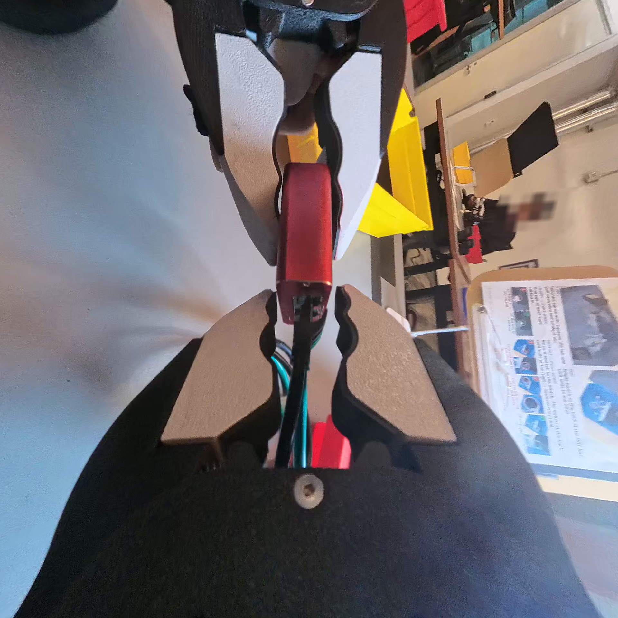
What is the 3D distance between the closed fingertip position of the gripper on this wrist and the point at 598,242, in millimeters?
5068

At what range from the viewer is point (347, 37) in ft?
0.374

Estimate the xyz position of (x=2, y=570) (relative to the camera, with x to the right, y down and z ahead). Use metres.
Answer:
(-0.134, 0.114, 0.113)

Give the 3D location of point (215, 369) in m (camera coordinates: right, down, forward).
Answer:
(-0.029, 0.019, 0.081)

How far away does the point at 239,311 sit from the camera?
10.7cm

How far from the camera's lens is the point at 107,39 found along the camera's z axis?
0.171 metres

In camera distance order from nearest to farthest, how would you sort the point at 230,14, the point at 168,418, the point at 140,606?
the point at 140,606 < the point at 168,418 < the point at 230,14

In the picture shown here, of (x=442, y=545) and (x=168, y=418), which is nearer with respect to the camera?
(x=442, y=545)

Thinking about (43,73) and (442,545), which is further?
(43,73)

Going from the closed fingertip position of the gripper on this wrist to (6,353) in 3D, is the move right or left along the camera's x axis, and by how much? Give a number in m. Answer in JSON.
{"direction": "left", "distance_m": 0.141}

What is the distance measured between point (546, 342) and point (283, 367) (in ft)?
1.422

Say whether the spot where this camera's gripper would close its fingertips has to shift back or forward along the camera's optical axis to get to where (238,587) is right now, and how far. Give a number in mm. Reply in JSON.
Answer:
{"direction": "back", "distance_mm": 105}

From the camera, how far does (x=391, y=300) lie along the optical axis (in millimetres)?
563

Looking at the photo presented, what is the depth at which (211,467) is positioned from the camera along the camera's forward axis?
6.3 cm

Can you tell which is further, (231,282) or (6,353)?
(231,282)

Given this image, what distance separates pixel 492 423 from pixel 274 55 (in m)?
0.170

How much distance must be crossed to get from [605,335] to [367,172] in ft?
1.679

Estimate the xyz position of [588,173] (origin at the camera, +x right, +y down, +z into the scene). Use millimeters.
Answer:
(3819, -1851, 3538)

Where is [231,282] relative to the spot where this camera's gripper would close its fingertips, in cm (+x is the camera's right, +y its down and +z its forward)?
(-6.8, -1.5, 8.5)

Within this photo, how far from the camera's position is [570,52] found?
3.586 meters

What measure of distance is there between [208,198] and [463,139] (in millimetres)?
5844

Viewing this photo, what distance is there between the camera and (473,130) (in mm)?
4359

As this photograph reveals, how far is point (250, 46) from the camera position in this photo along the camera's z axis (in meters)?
0.102

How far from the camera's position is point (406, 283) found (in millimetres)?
3180

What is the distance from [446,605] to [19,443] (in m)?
0.178

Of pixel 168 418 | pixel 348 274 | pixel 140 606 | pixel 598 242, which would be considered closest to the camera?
pixel 140 606

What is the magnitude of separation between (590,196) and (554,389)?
4.961m
